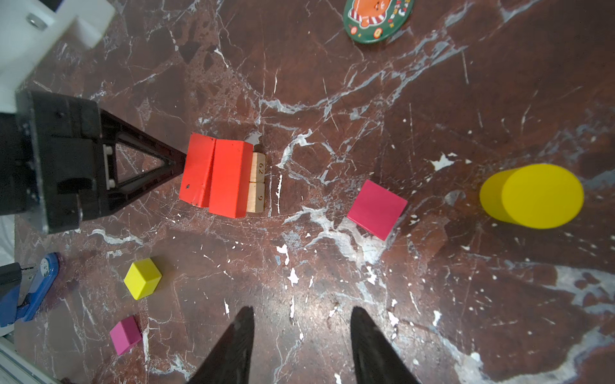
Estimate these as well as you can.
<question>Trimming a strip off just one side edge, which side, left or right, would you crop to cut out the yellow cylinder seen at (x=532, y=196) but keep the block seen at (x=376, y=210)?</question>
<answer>right</answer>
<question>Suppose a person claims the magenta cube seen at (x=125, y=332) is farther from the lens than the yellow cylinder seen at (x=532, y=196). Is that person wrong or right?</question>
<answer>right</answer>
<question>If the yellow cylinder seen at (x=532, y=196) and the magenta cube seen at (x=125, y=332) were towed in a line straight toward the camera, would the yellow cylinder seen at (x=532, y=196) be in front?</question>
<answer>yes</answer>
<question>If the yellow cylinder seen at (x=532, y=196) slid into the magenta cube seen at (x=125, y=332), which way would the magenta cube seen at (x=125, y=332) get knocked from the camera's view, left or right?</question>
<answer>left</answer>
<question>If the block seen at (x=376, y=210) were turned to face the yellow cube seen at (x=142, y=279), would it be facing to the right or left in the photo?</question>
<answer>left</answer>
